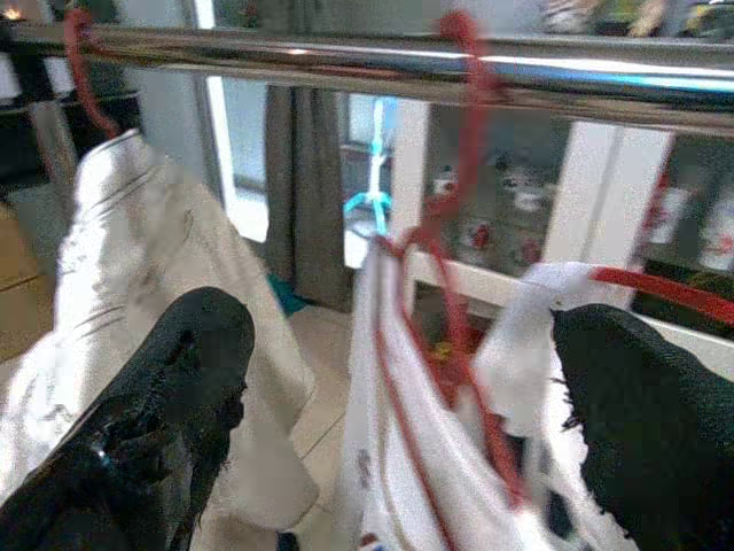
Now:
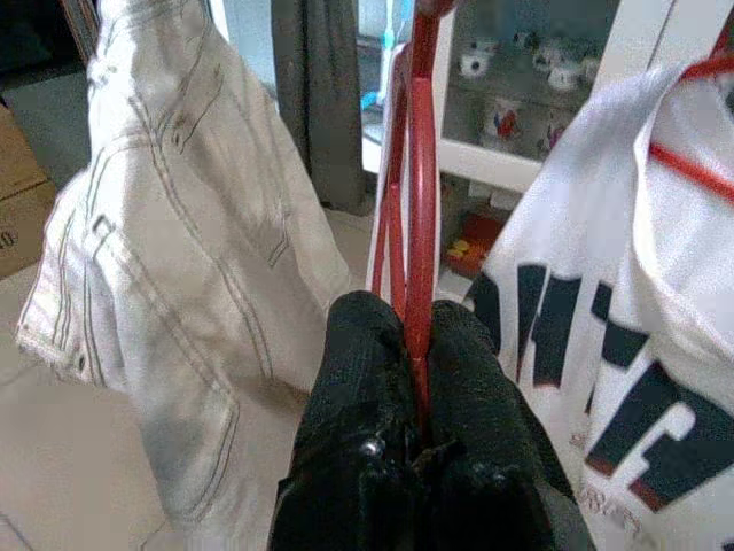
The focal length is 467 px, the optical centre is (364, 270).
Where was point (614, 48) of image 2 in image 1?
[569, 180]
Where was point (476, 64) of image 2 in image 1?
[449, 185]
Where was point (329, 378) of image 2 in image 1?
on the gripper
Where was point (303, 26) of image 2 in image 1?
[292, 141]
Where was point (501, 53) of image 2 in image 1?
[472, 175]
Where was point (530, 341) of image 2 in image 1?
hidden
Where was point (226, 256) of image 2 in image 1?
hidden
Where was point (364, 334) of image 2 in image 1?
on the gripper
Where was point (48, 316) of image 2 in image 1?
out of view
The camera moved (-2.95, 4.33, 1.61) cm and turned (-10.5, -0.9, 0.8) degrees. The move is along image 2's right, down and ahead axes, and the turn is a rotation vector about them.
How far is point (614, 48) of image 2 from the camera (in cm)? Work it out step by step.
Same point in image 1: (569, 180)
Lens distortion: small
Without the rotation = (569, 180) rotated by (10.5, 0.9, -0.8) degrees = (588, 83)
Shift in y = 83 - 48 = 35 px
Pixels from centre = 83 - 270 = -187 px
Depth = (focal length * move down - pixels from centre * move ahead) / shift = (467 * 4.33 - (-187) * 1.61) / 35 = (2022.11 - (-301.07)) / 35 = 2323.18 / 35 = 66.4 cm
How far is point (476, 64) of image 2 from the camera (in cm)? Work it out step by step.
Same point in image 1: (449, 185)
Lens distortion: small
Without the rotation = (449, 185) rotated by (10.5, 0.9, -0.8) degrees = (459, 91)
Shift in y = 91 - 64 = 27 px
Pixels from centre = 91 - 270 = -179 px
Depth = (focal length * move down - pixels from centre * move ahead) / shift = (467 * 4.33 - (-179) * 1.61) / 27 = (2022.11 - (-288.19)) / 27 = 2310.3 / 27 = 85.6 cm
